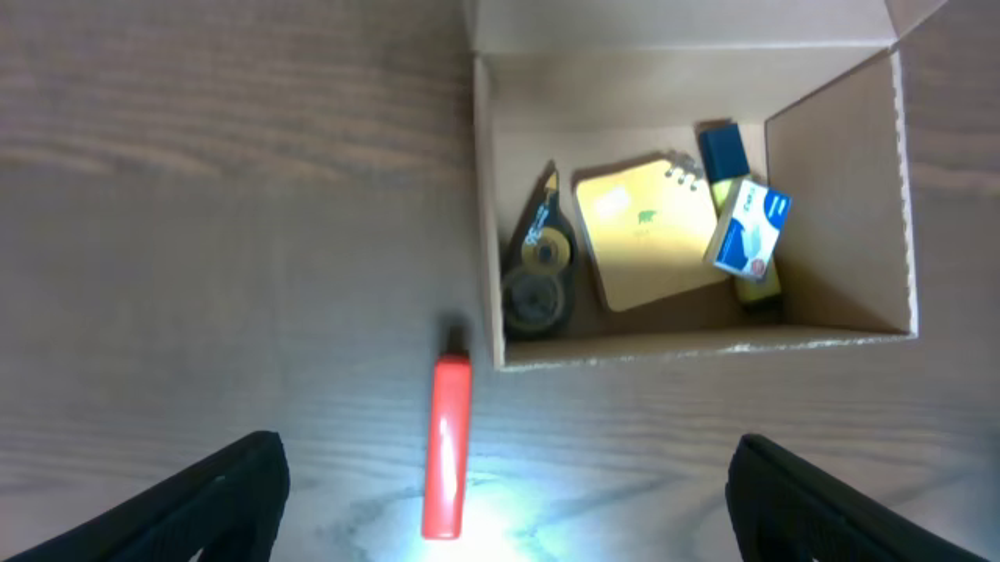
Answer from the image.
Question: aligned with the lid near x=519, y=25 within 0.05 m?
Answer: no

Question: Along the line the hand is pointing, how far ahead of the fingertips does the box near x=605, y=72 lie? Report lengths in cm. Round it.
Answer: About 19 cm along the axis.

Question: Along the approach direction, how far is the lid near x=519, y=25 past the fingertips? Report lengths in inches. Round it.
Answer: Approximately 7 in.

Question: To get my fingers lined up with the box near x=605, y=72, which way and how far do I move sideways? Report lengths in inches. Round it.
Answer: 2 in to the right.

